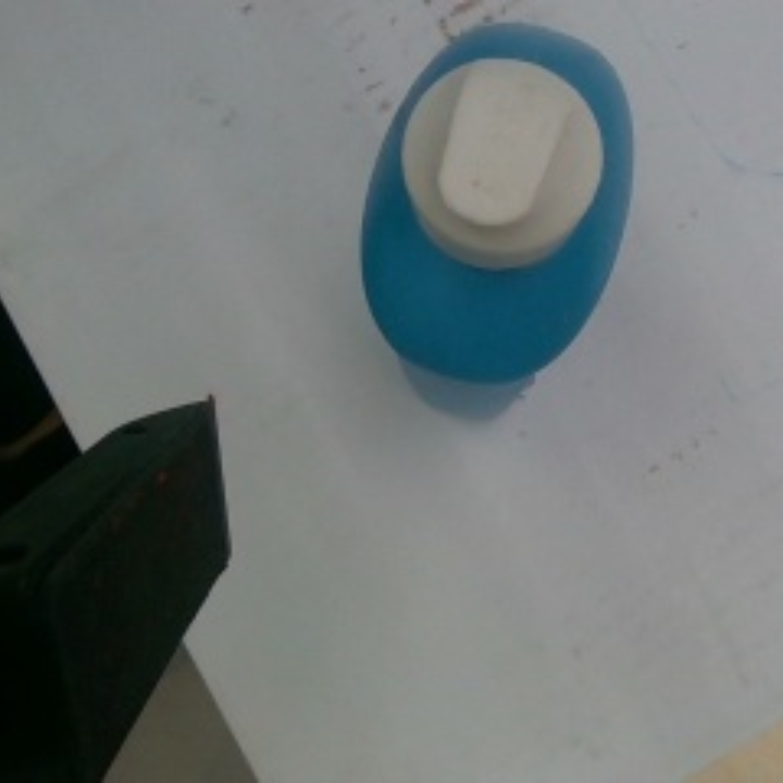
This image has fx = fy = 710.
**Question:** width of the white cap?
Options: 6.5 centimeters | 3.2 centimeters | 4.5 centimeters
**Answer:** 3.2 centimeters

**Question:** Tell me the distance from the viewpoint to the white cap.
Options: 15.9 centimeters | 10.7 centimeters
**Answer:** 10.7 centimeters

